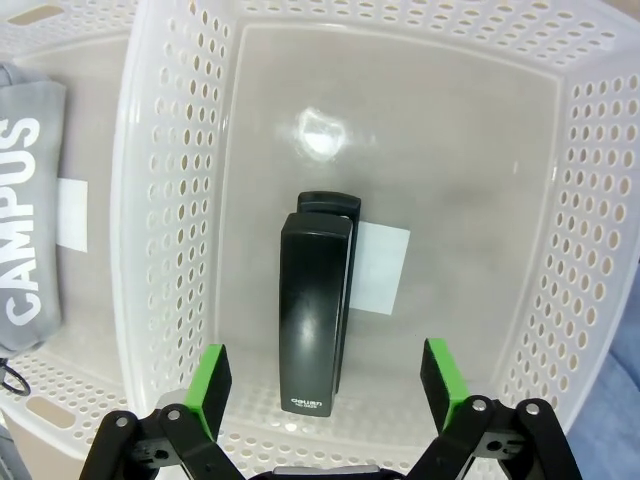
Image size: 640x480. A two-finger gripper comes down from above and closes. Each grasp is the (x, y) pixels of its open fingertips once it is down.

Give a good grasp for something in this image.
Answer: [[269, 305], [365, 318]]

